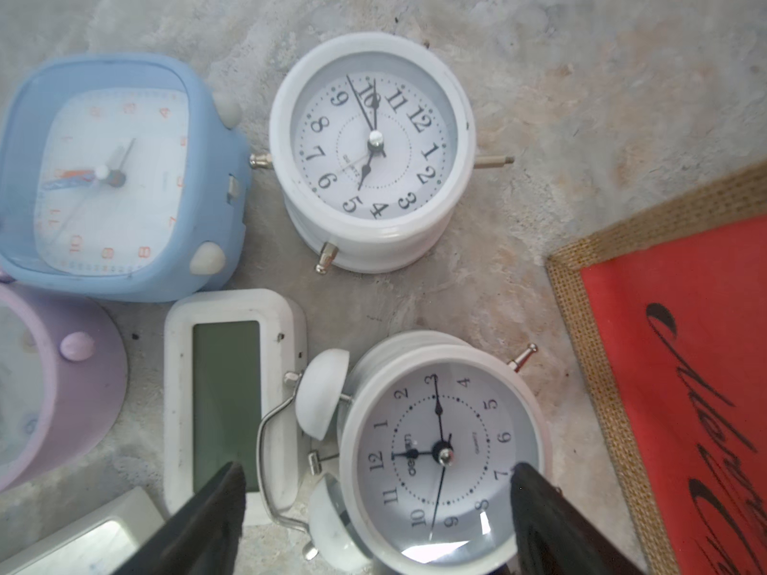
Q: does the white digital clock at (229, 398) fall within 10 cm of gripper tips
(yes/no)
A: yes
